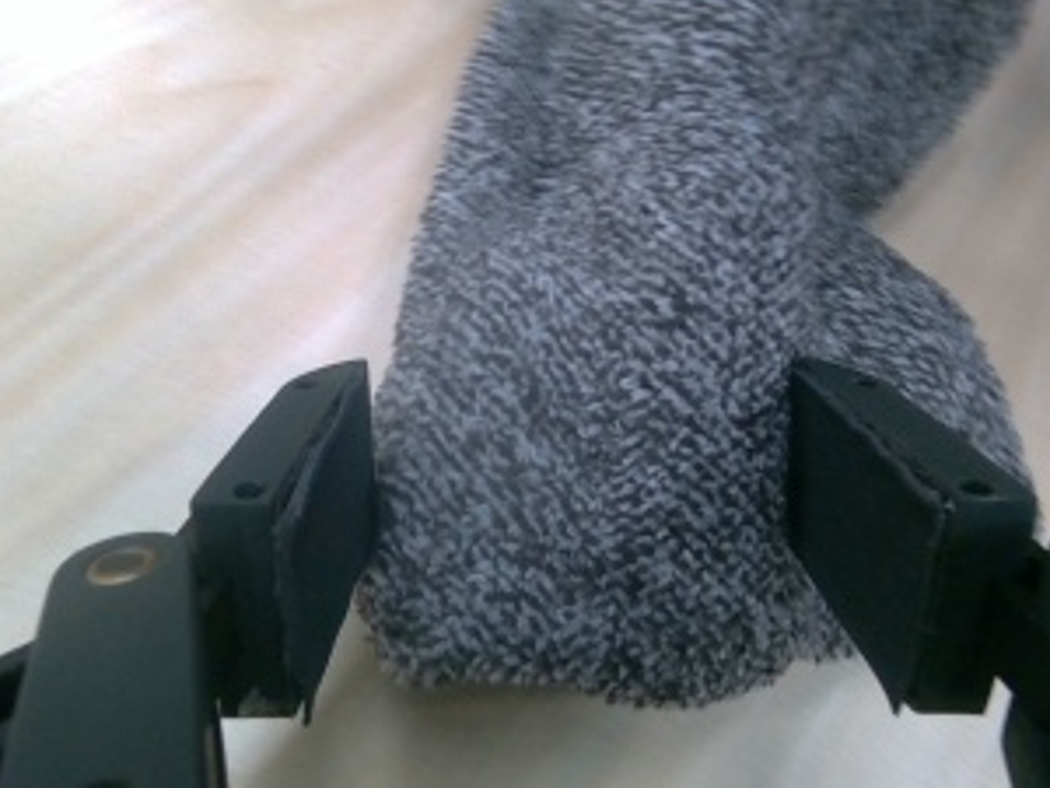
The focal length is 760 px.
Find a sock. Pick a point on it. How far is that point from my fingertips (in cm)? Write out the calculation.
Where the fingertips would meet: pixel (569, 418), depth ≈ 11.4 cm
Sock: pixel (673, 348), depth ≈ 8.3 cm
Ahead = object depth − fingertip depth = 8.3 − 11.4 = -3.1 cm
Right of the fingertips ≈ 0.9 cm
Down from the fingertips ≈ -1.0 cm
Straight-line distance = √(ahead² + right² + down²) = √((-3.1)² + 0.9² + (-1.0)²) = 3.4 cm
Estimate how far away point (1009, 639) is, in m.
0.062
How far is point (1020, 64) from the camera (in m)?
0.205
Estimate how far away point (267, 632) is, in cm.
6.7
